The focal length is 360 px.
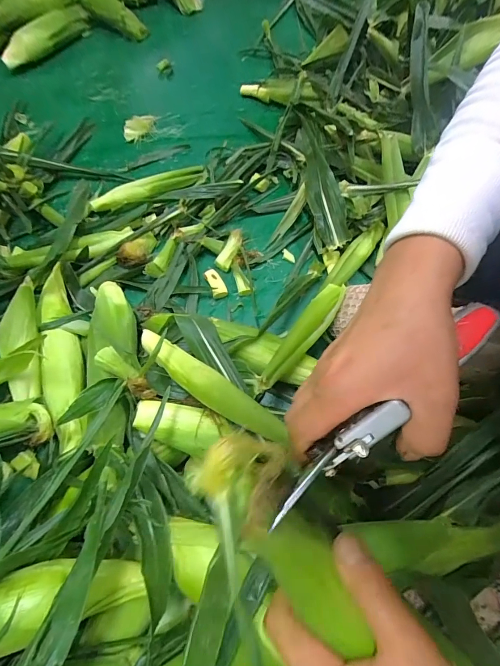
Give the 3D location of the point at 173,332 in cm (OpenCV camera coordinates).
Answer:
(-9.3, 0.0, 43.5)

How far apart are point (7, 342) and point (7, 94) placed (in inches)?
32.70

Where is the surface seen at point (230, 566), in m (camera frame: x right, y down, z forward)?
(-0.010, 0.114, 0.175)

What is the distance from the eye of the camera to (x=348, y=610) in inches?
6.97

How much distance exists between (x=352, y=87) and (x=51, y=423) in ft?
2.37

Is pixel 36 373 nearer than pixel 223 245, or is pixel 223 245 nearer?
pixel 36 373

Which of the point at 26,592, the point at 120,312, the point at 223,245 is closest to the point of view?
the point at 26,592

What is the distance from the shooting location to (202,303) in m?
0.54

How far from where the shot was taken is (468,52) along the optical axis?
1.718 ft

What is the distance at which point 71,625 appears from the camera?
0.27 meters

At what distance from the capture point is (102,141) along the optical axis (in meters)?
0.75

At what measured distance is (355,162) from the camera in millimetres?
580

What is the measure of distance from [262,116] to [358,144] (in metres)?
0.25

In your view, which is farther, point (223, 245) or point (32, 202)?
point (32, 202)

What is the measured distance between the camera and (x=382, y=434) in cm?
19.4

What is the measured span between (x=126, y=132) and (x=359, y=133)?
45.4 cm

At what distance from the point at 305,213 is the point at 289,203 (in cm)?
3.7

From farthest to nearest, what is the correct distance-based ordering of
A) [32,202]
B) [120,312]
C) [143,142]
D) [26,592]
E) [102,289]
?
[143,142] → [32,202] → [102,289] → [120,312] → [26,592]

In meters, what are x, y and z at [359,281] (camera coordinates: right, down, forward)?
(0.165, -0.078, 0.537)

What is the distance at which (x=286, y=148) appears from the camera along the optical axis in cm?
63.1

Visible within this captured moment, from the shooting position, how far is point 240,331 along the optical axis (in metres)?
0.45

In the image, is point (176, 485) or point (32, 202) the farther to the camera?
point (32, 202)

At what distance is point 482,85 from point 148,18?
1.19 m
